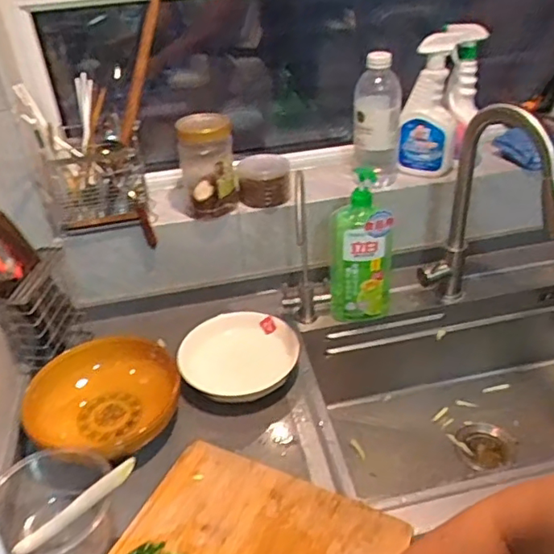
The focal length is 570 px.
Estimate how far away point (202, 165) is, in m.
0.978
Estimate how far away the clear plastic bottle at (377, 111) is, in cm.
105.4
